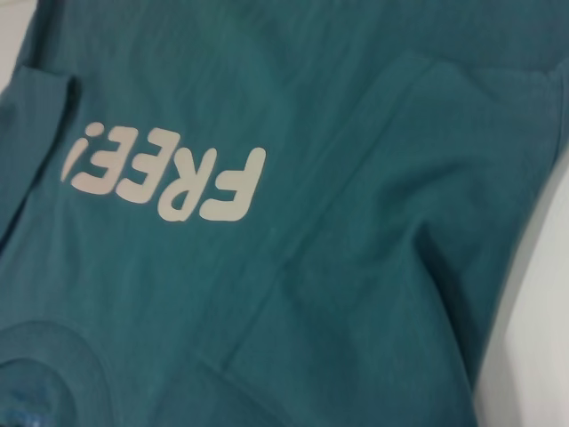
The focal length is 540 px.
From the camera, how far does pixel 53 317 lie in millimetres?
336

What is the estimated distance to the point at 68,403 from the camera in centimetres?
30.1

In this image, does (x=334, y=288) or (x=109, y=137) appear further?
(x=109, y=137)

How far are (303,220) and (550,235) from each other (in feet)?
0.376

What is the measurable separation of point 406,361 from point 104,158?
0.849ft

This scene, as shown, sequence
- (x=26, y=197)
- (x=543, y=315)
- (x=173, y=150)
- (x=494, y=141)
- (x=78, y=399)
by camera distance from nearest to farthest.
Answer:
(x=543, y=315) → (x=494, y=141) → (x=78, y=399) → (x=173, y=150) → (x=26, y=197)

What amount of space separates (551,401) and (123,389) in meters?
0.206

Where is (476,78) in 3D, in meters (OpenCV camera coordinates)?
(0.091, -0.067, 0.264)

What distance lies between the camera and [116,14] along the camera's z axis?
0.456 metres

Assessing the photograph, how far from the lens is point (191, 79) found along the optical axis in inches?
14.66

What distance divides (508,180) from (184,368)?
0.588ft

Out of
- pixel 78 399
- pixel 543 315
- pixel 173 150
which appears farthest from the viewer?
pixel 173 150

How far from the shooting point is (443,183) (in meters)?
0.248

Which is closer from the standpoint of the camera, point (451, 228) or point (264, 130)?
point (451, 228)

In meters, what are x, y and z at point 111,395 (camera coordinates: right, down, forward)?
(-0.095, 0.096, 0.290)

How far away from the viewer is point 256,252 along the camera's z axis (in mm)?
284

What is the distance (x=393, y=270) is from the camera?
24.2 cm

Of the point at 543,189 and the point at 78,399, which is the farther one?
the point at 78,399

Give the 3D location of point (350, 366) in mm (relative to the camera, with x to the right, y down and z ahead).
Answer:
(26, 65, 233)

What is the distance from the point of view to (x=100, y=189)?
1.208ft

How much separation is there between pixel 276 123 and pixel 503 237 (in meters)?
0.148

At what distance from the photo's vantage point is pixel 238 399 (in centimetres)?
25.3

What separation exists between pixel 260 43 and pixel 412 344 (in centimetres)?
22.2
